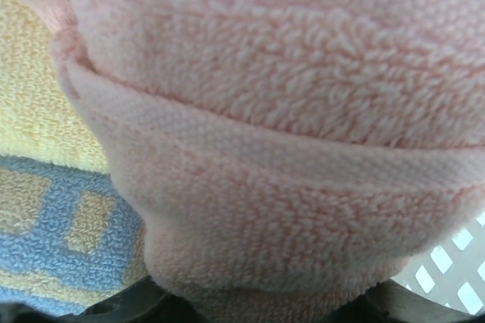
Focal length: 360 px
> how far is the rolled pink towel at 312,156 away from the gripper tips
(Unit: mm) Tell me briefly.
Something like 95 millimeters.
